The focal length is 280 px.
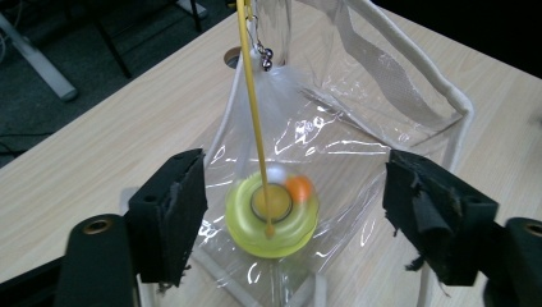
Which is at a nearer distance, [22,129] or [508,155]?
[508,155]

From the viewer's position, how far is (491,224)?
6.6 cm

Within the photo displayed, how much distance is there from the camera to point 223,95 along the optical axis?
1.263 ft

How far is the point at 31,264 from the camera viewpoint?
0.28 meters

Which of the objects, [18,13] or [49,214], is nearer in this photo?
[49,214]

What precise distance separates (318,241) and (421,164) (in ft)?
0.70

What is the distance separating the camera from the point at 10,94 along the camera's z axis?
121.5cm

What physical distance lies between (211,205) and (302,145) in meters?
0.13

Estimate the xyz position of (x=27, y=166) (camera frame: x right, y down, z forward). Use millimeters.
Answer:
(-293, 16, 330)

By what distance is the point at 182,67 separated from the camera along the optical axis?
412 millimetres

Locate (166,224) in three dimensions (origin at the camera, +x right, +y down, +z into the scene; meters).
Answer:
(-0.026, 0.017, 0.068)

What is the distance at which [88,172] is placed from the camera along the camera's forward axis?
327mm

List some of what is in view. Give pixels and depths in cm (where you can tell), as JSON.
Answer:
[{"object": "pale ball", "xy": [278, 174], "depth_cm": 26.3}, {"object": "ring", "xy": [272, 221]}, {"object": "orange ball", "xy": [297, 188], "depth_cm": 25.3}, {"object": "thin yellow rod", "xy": [253, 115]}, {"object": "small metal clasp", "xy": [265, 60]}]

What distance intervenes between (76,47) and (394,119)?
5.183ft

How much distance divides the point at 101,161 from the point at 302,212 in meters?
0.25

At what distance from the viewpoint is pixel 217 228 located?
0.944 feet

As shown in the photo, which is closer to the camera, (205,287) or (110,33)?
(205,287)

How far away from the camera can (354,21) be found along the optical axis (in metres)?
0.20
